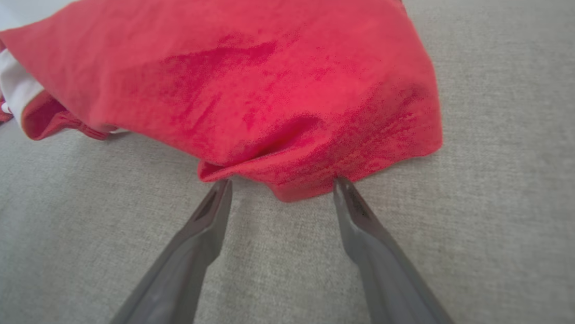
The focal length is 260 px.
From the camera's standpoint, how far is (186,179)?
14.6cm

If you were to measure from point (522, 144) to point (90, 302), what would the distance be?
0.685 feet

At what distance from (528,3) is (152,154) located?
0.910 feet

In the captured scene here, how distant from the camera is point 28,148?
0.796ft

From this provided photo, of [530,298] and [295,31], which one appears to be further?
[295,31]

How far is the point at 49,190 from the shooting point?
184 mm

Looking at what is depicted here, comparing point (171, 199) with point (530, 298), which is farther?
point (171, 199)

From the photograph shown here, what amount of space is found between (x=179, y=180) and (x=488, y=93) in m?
0.17

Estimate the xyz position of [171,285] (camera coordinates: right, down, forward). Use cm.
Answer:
(-3.0, 3.2, 6.4)

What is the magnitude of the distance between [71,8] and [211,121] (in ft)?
0.33

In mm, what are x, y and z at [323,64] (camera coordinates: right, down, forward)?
(14, -37, 99)

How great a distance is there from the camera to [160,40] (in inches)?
4.31

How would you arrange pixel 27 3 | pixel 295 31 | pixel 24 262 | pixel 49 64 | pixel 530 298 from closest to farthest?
pixel 530 298
pixel 295 31
pixel 49 64
pixel 24 262
pixel 27 3

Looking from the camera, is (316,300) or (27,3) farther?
(27,3)

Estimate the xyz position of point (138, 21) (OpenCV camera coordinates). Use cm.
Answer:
(-6.5, -6.1, 11.4)

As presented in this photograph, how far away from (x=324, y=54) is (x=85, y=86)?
11.1 cm

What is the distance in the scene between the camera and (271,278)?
98 mm

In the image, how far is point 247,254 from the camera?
108mm

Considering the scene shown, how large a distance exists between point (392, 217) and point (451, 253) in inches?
0.92

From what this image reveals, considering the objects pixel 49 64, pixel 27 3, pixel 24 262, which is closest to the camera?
pixel 49 64

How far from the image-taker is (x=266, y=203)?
0.12m

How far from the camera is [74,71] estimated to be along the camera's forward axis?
0.12 metres

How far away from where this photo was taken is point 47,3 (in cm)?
72.5
